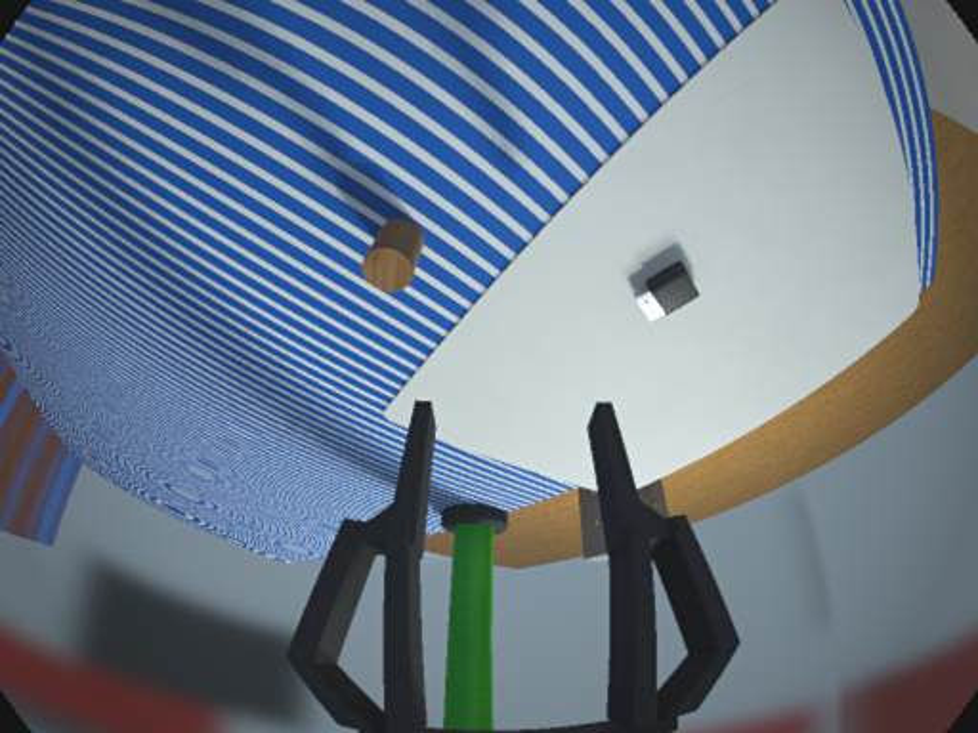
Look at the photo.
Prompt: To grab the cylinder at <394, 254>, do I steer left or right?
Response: Left

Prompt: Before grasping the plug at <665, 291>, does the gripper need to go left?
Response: Nope

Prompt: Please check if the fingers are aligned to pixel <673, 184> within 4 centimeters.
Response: Nope

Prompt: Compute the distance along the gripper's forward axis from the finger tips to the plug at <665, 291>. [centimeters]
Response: 6.2 centimeters

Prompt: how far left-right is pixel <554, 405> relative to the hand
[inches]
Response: 1.5 inches right

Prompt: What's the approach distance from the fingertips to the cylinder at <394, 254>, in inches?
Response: 1.8 inches

